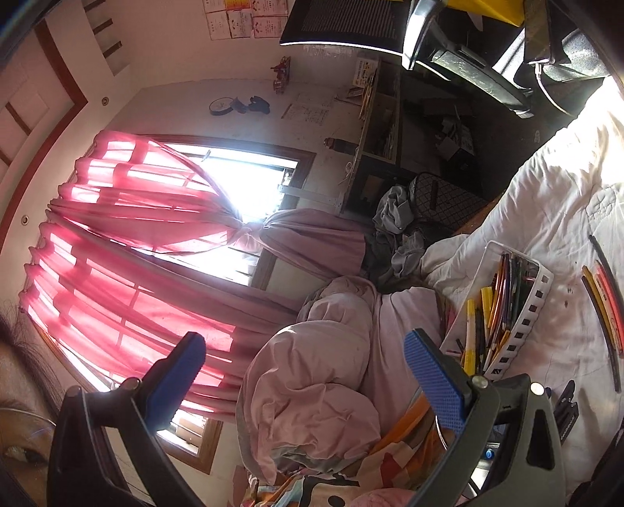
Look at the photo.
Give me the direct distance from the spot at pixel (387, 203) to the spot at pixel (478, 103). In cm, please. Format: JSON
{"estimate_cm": 119.2}
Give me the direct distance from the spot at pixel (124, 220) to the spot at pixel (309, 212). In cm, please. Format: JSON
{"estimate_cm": 100.3}
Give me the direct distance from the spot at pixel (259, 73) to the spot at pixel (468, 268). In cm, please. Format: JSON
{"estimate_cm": 205.7}
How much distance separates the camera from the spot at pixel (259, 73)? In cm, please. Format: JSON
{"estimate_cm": 151.9}
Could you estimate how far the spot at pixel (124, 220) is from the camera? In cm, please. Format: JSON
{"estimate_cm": 102.3}
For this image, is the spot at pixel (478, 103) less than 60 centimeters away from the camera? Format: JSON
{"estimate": false}
